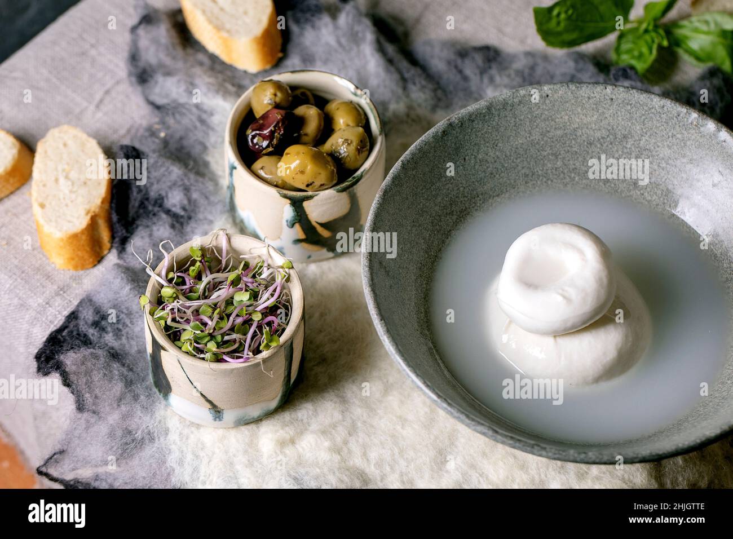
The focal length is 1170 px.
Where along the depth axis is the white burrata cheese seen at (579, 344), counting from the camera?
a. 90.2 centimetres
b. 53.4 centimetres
b

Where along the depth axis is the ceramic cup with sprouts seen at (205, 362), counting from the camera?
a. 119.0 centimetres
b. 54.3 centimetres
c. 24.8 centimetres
b

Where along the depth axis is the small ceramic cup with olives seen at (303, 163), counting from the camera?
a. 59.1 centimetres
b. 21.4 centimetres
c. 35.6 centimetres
a

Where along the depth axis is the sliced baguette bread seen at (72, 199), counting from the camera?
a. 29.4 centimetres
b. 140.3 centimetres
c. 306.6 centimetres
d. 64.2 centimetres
d

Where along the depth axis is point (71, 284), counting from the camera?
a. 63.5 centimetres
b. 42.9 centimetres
a

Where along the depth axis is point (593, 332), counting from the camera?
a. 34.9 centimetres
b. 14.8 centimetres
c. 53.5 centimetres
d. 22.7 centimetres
c

